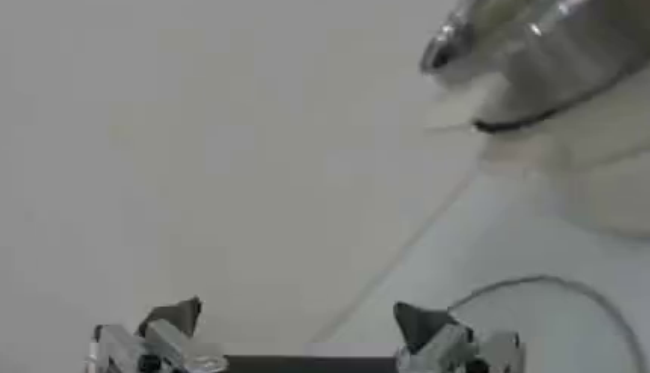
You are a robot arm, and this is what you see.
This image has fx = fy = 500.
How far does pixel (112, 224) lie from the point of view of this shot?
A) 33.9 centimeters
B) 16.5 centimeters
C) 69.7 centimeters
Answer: C
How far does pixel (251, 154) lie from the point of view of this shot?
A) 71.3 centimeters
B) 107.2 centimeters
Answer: A
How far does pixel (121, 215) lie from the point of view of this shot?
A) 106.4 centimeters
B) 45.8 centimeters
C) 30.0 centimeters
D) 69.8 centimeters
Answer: D
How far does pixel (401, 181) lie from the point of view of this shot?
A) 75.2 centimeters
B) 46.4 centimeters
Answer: A
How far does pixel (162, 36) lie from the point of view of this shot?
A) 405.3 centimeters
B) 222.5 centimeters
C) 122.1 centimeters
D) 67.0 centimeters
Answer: D
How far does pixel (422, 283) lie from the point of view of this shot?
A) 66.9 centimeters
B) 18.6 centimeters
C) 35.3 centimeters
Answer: A
